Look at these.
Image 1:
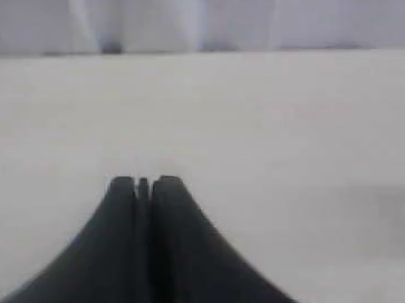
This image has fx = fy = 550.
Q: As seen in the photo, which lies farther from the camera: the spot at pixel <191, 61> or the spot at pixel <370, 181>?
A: The spot at pixel <191, 61> is the farther one.
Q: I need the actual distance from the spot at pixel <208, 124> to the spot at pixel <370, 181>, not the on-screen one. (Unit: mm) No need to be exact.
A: Somewhere around 160 mm.
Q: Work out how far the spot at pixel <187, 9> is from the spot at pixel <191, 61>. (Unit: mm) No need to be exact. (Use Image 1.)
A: 64 mm
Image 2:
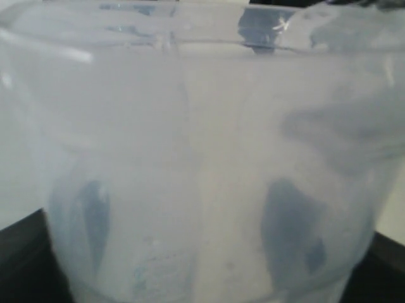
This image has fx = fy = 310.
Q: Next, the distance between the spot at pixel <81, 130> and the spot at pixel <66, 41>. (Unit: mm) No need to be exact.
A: Looks like 87 mm.
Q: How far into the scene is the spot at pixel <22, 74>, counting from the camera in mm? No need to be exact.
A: I'd estimate 251 mm.
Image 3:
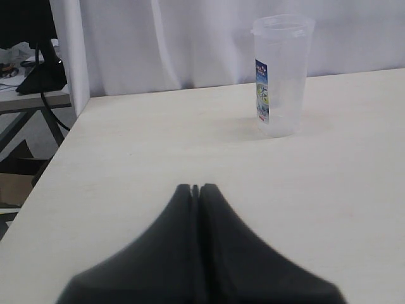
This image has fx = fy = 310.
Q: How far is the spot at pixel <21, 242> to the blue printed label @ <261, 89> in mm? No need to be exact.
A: I'd say 372 mm.
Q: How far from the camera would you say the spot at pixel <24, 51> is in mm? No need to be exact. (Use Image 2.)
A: Around 260 mm.
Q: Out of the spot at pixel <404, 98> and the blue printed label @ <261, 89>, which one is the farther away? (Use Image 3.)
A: I'd go with the spot at pixel <404, 98>.
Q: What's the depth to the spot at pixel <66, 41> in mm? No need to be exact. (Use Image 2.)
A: Roughly 271 mm.
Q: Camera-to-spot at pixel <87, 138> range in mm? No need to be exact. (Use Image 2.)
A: 238 mm or so.
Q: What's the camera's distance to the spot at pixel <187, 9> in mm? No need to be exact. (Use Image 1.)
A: Around 655 mm.
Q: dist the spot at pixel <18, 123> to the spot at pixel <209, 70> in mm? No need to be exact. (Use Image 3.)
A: Close to 955 mm.
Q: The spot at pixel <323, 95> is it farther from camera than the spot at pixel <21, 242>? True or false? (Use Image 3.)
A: True
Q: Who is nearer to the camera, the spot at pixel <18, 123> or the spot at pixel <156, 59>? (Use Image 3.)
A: The spot at pixel <156, 59> is the nearer one.
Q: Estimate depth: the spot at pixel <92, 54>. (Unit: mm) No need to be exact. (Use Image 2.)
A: Roughly 268 mm from the viewpoint.
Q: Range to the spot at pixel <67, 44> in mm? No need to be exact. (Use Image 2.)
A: The depth is 270 mm.
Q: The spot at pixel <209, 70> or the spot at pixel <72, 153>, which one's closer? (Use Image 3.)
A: That would be the spot at pixel <72, 153>.
